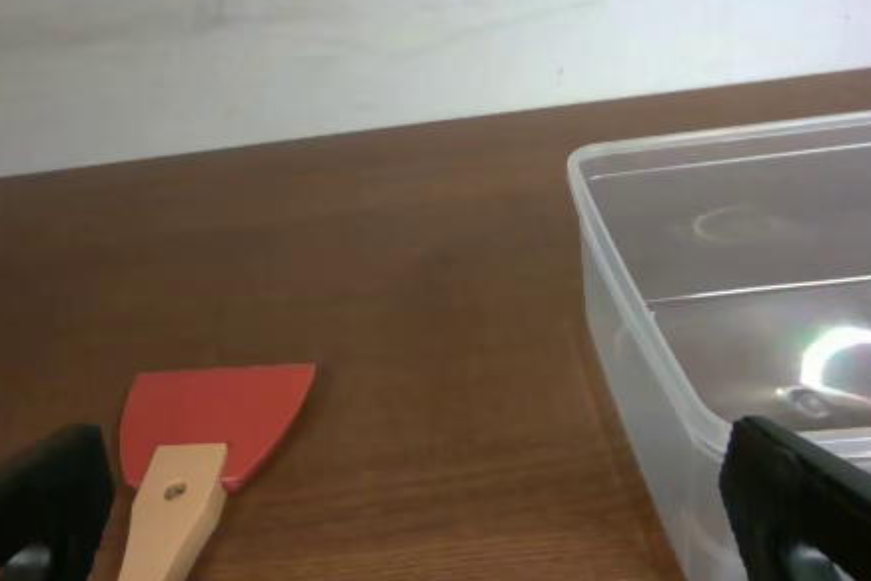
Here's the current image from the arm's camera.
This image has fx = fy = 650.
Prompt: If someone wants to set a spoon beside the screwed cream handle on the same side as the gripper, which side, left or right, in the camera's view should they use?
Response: right

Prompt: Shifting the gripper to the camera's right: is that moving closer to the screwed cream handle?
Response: no

